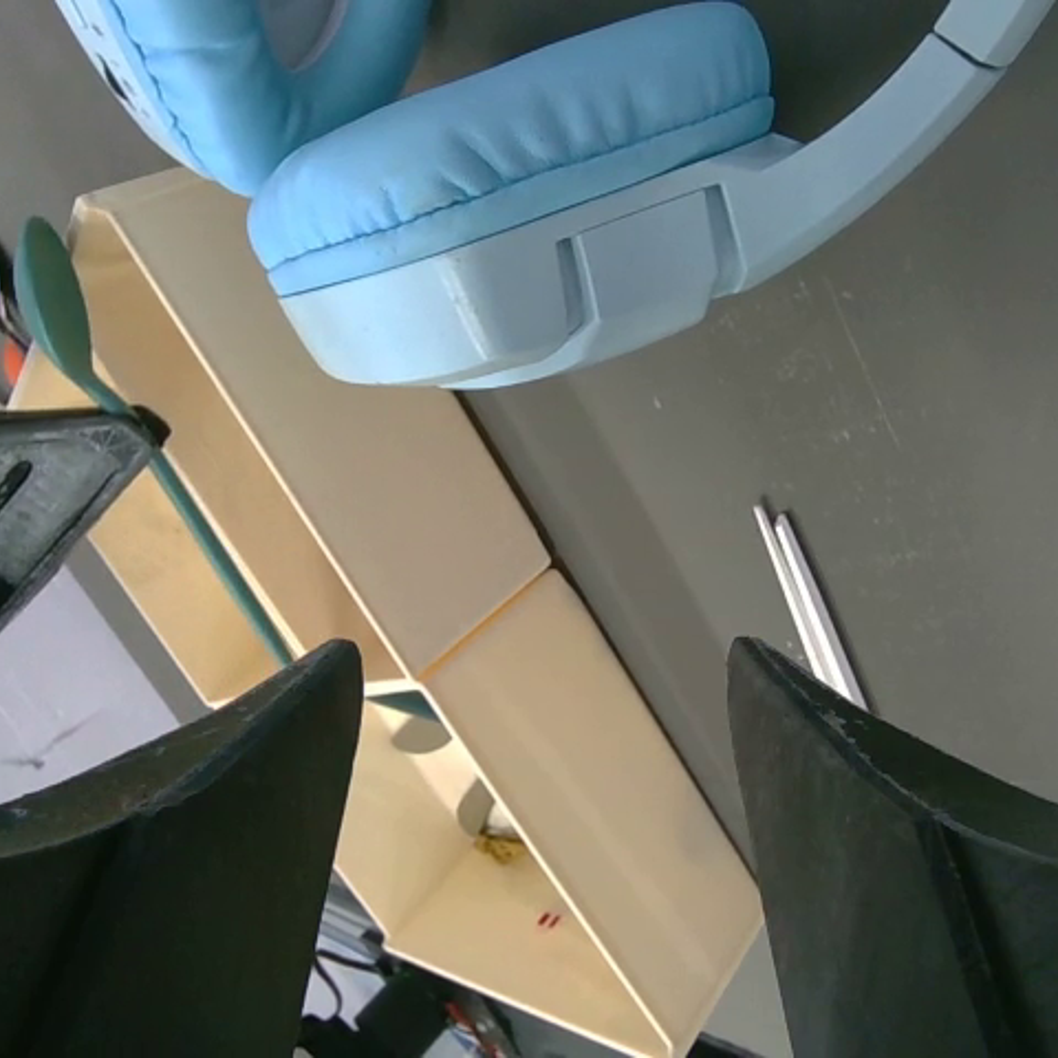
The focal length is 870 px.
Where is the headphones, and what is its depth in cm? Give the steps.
Pixel: (532, 219)
Endpoints: (555, 45), (555, 373)
Apparent span = 373 - 45 = 328 px
Real span ~ 5.1 cm
Depth = focal length * real span / apparent span = 870 * 5.1 / 328 = 13.5 cm
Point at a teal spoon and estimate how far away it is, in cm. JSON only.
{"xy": [47, 285], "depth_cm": 23.1}
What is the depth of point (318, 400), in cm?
26.6
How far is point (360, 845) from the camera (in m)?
0.46
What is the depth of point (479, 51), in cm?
22.0
